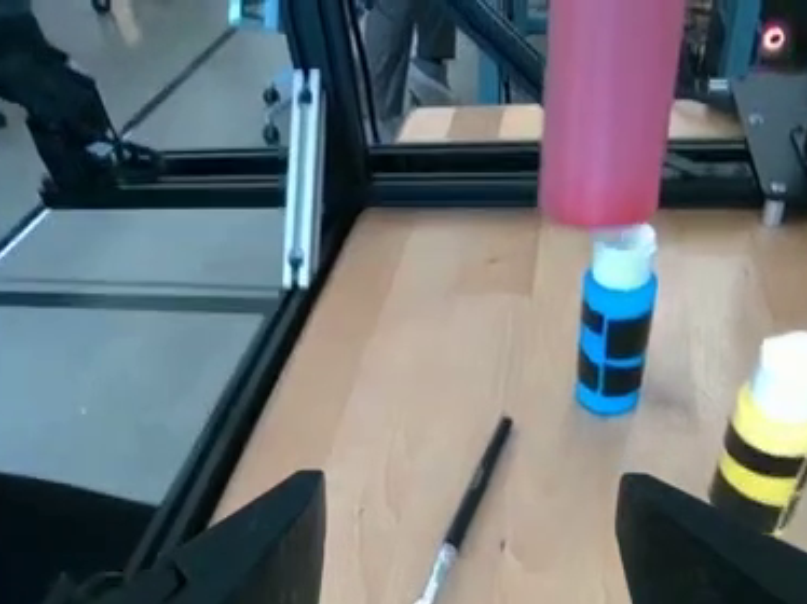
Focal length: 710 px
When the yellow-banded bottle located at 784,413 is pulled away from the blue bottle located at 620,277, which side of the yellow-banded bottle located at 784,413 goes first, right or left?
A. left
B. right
B
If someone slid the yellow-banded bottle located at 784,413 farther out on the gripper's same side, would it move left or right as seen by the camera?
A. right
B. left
A
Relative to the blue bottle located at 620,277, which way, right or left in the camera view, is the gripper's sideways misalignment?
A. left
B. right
A
